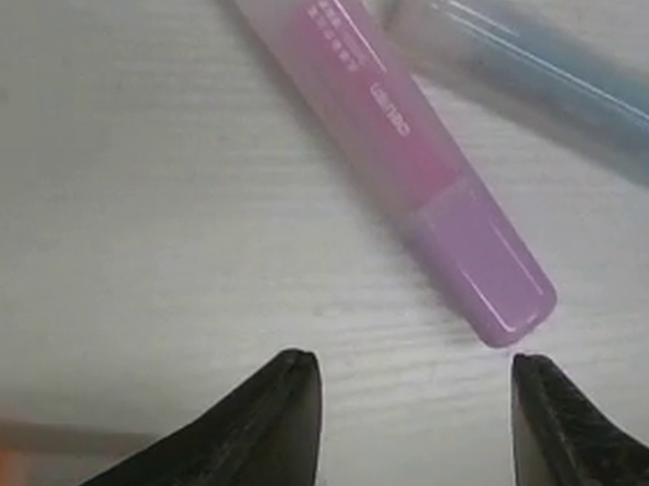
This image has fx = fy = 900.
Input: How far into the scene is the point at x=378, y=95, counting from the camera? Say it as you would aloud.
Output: twenty-two centimetres
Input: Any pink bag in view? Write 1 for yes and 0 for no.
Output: 0
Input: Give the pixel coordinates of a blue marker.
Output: x=590, y=95
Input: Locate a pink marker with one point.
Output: x=387, y=120
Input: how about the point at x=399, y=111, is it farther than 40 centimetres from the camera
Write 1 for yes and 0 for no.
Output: 0
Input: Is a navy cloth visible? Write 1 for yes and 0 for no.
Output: 0
